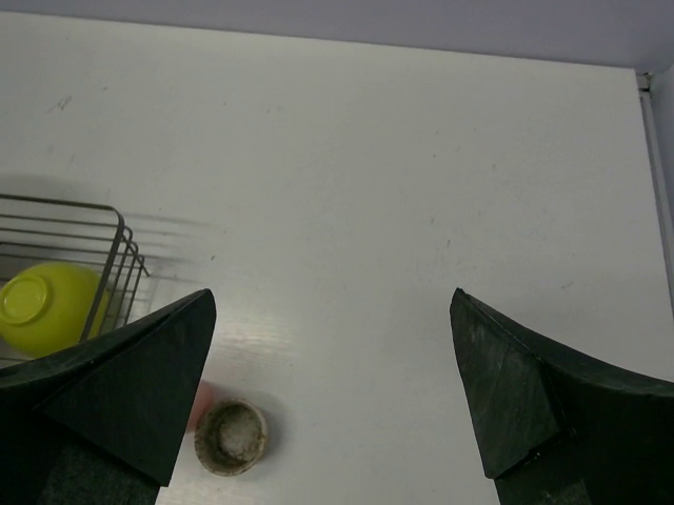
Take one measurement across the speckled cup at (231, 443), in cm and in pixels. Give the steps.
Actual size ≈ 7.2 cm
Edge pixels: (231, 400), (231, 476)
Apparent size = 476 - 400 = 76 px
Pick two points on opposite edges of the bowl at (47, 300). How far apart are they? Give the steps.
Actual size ≈ 10.1 cm
Edge pixels: (28, 355), (57, 262)
Apparent size = √((57 - 28)² + (355 - 262)²) = 97 px
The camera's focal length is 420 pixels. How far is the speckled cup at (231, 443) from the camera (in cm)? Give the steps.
Depth = focal length · actual size / apparent size = 420 · 7.2 / 76 = 39.8 cm
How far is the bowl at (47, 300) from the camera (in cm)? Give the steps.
Depth = focal length · actual size / apparent size = 420 · 10.1 / 97 = 43.7 cm
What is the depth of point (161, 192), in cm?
55.9
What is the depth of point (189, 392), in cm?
12.7
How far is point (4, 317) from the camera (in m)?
0.416
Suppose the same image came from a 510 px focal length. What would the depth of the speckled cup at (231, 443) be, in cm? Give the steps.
Depth = focal length · actual size / apparent size = 510 · 7.2 / 76 = 48.3 cm
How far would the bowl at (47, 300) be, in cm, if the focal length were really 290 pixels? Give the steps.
Depth = focal length · actual size / apparent size = 290 · 10.1 / 97 = 30.2 cm
